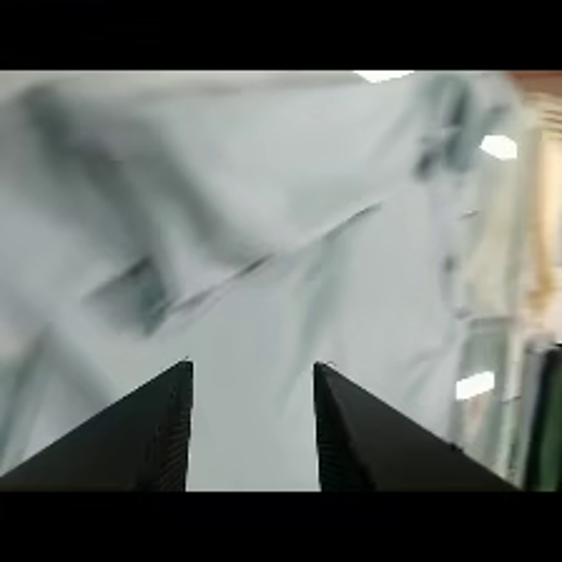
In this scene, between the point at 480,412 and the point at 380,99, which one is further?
the point at 480,412

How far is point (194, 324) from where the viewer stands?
1.206 ft

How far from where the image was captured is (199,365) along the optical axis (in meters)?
0.375

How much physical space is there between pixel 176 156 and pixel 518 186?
2.506 ft

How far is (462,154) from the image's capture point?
29.32 inches

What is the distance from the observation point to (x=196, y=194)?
1.186ft

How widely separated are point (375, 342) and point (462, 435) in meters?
0.341

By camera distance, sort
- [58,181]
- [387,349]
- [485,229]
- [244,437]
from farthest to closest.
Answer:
[485,229] > [387,349] > [244,437] > [58,181]

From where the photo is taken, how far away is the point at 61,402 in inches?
11.63

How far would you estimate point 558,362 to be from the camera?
110.2 centimetres

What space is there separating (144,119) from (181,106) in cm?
3.3

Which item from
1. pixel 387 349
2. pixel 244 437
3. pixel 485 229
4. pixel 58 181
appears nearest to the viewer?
pixel 58 181

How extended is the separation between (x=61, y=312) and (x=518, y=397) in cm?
99.2

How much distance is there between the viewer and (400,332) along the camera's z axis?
0.626 m

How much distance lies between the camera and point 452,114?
0.702 meters

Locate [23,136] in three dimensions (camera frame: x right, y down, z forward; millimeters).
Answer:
(-105, -68, 267)

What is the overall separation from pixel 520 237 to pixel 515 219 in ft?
0.137

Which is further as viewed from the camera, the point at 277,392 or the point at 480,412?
the point at 480,412

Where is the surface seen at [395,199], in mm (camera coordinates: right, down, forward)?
(132, -90, 596)

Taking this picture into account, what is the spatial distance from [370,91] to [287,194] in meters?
0.172

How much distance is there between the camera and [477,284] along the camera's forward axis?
832 millimetres

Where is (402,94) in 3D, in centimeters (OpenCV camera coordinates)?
(14.0, -19.6, 59.8)

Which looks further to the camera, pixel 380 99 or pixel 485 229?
pixel 485 229
